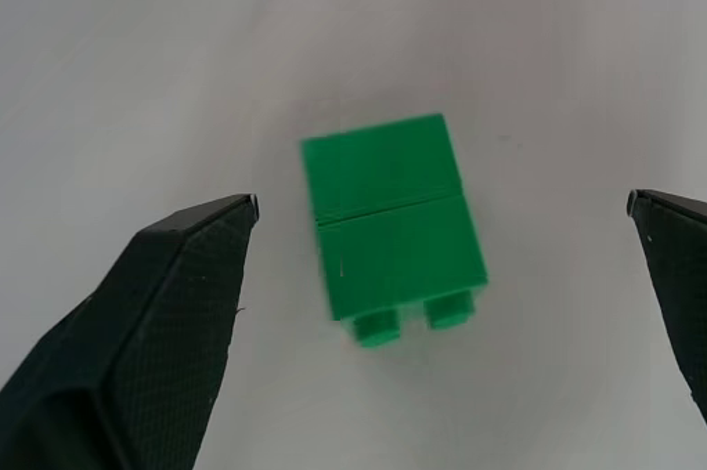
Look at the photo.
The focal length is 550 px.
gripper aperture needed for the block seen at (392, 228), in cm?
about 3.1 cm

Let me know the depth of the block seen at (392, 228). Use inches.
about 4.3 in

